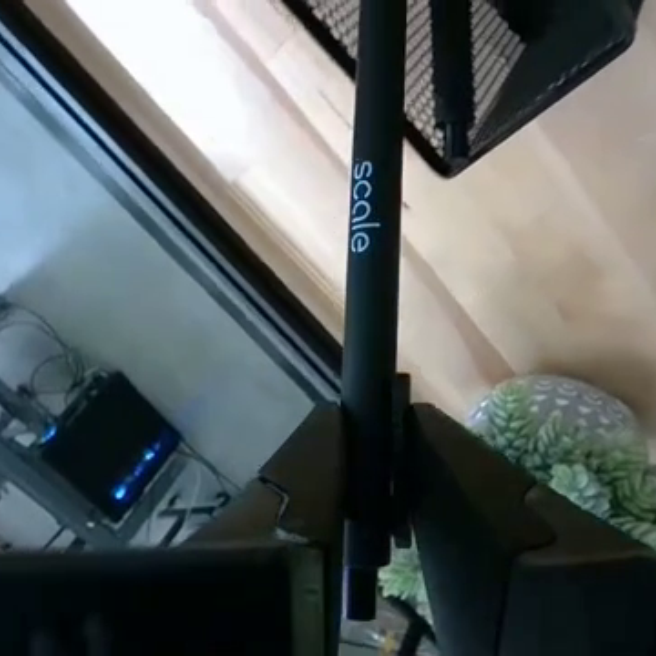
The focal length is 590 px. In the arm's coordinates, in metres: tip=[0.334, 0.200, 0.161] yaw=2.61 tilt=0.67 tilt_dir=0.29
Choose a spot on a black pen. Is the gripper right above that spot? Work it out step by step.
Black pen: at (370, 274)
Where the gripper would land: (587, 85)
Error right in the image ~ -0.011 m
Error up in the image ~ 0.027 m, ignoring height (the point only appears below the landing spot because of the viewpoint)
Image right, in the arm's axes = (cos(yaw), sin(yaw)) = (cos(2.61), sin(2.61)) = (-0.862, 0.507)
Image up, in the arm's axes = (-sin(yaw), cos(yaw)) = (-0.507, -0.862)
Move = error right * image right + error up * image up = -0.011 * (-0.862, 0.507) + 0.027 * (-0.507, -0.862) = (-0.004, -0.029) m
Target = tip + move = (0.334, 0.200) + (-0.004, -0.029) = (0.330, 0.171) m
Length of the move = sqrt((-0.004)**2 + (-0.029)**2) = 0.029 m
Lined up (within 0.02 m)? 0.029 >= 0.02, so no
